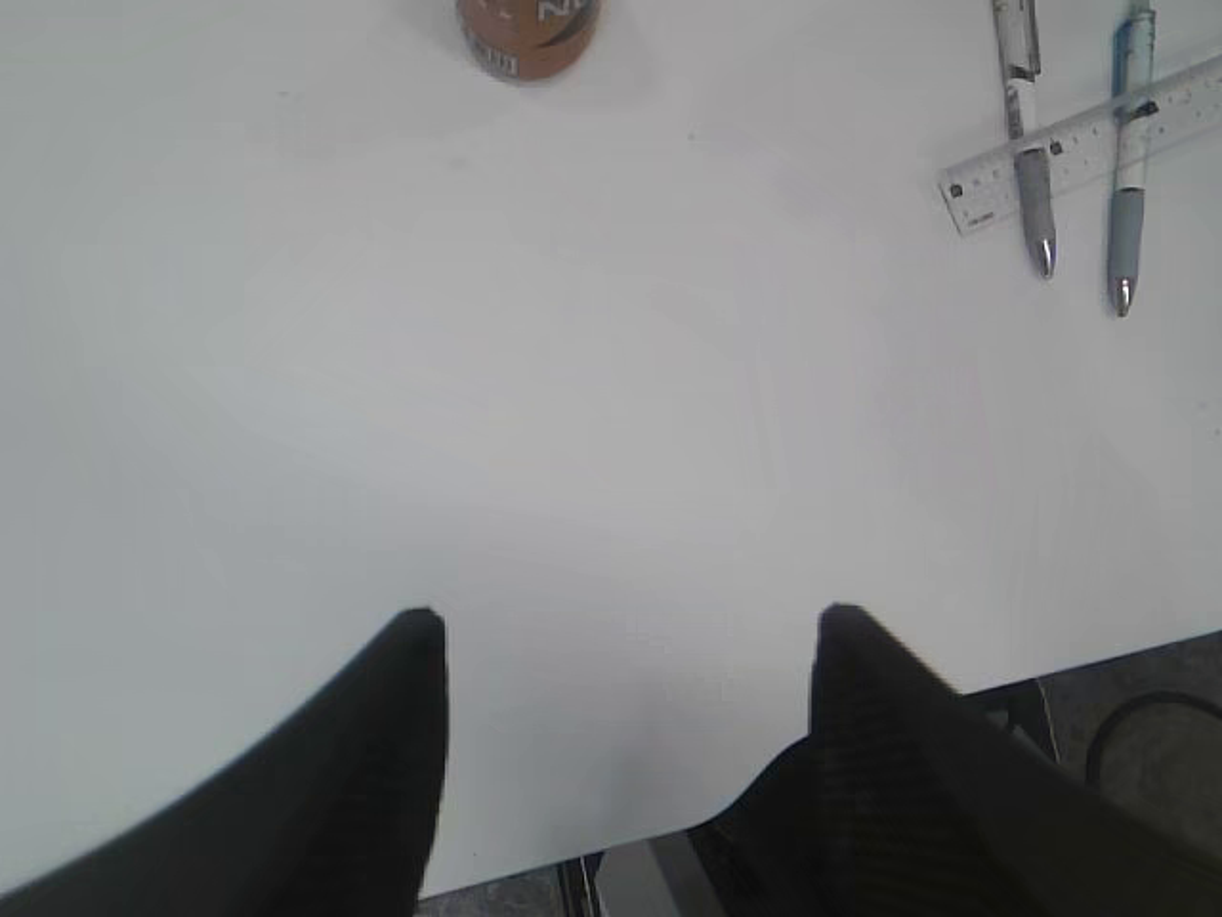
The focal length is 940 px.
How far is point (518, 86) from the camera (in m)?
0.396
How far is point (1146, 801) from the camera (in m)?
1.161
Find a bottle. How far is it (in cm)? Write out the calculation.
Pixel: (524, 39)
Opposite edges: (468, 41), (589, 41)
Apparent span = 589 - 468 = 121 px
Real span ≈ 4.8 cm
Depth = focal length * real span / apparent span = 940 * 4.8 / 121 = 37.3 cm
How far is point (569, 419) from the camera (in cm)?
38.8
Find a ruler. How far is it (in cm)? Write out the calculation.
Pixel: (1180, 104)
Opposite edges: (1077, 115), (1103, 177)
Apparent span = sqrt((1103 - 1077)^2 + (177 - 115)^2) = 67 px
Real span ≈ 3.0 cm
Depth = focal length * real span / apparent span = 940 * 3.0 / 67 = 42.1 cm
